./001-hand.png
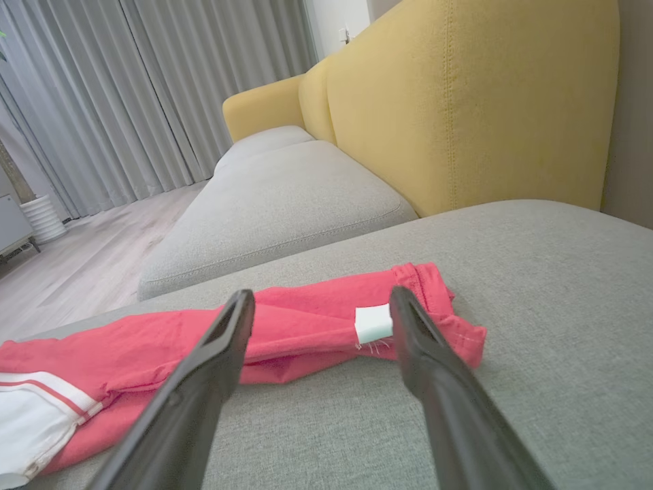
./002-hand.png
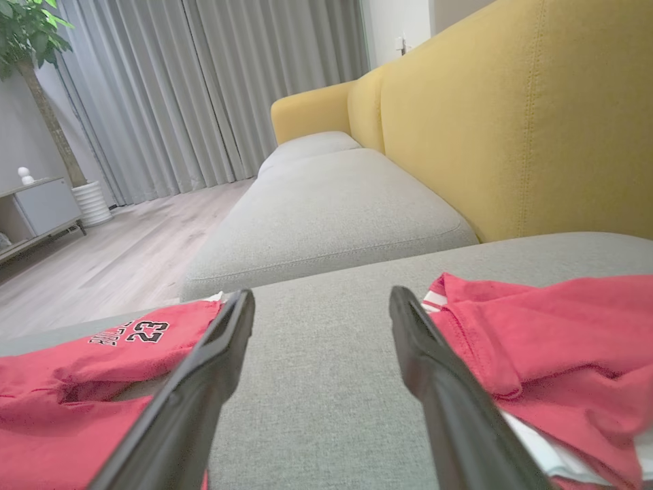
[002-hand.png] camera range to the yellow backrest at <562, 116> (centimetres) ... 46.3
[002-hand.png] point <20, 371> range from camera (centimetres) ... 23.4
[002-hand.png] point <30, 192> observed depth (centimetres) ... 222.6
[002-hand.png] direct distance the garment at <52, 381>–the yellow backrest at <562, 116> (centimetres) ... 62.7
